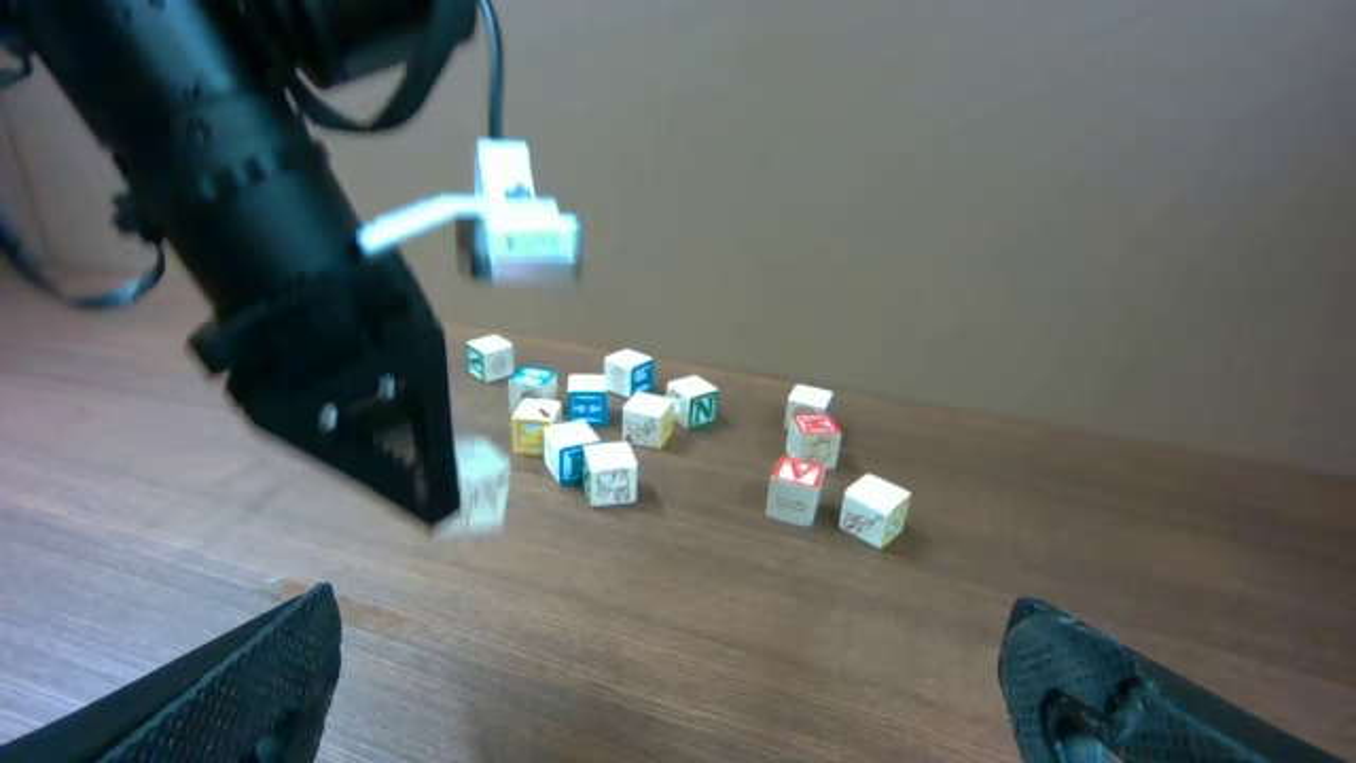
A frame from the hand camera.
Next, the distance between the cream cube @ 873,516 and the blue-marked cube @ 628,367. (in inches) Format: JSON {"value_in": 9.5}
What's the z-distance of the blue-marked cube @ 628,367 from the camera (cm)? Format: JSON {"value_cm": 57.2}
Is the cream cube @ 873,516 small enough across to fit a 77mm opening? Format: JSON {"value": true}
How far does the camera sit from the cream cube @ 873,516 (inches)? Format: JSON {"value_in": 16.3}
